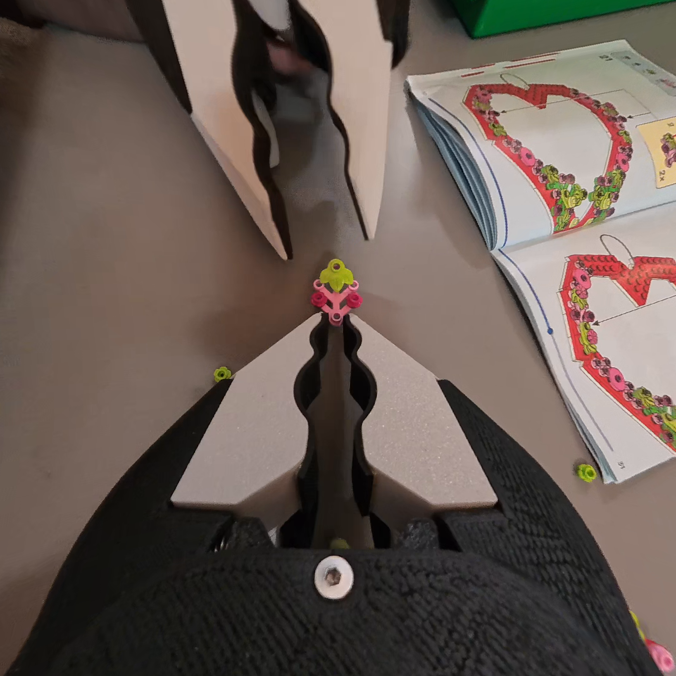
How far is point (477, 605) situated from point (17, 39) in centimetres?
34.8

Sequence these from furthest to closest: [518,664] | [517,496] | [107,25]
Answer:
[107,25] → [517,496] → [518,664]

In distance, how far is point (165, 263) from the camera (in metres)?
0.17

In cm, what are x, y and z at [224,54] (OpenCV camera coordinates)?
(-4.1, -10.1, 12.1)

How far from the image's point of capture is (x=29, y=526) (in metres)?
0.13

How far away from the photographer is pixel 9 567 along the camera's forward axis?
4.92 inches

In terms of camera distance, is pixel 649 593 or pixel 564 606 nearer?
pixel 564 606

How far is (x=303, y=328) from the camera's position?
0.395 ft

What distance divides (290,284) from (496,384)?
4.45 inches

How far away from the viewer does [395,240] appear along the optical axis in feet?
0.59

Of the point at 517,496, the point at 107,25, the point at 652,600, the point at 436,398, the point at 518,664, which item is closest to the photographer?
the point at 518,664

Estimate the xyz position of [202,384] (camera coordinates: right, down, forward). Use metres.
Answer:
(-0.062, 0.021, 0.151)

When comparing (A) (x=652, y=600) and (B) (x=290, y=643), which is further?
(A) (x=652, y=600)

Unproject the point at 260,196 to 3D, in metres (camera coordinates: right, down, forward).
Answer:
(-0.032, -0.056, 0.135)

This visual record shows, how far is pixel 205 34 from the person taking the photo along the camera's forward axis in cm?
12.0

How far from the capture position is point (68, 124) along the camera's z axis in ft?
0.61

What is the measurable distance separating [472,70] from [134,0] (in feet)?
0.64

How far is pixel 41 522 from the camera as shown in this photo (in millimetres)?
130

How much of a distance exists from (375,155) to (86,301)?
0.15 metres

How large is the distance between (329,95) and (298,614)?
14.5cm

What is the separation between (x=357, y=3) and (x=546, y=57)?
0.20 metres

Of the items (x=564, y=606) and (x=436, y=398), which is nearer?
(x=564, y=606)

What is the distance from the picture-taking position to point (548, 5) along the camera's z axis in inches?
8.78
